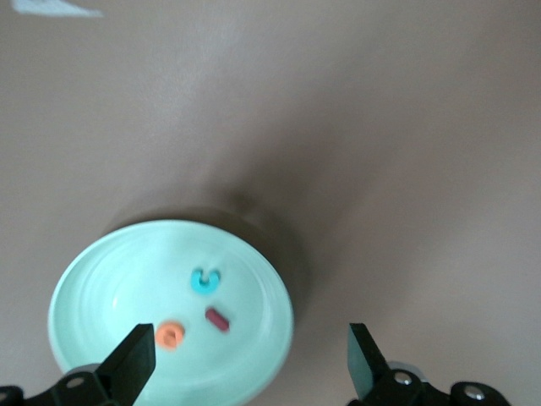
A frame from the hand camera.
Aligning the TCP with the green plate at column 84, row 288 requires a shift to the left.
The approach-axis offset between the TCP and the green plate is 10.4 centimetres.
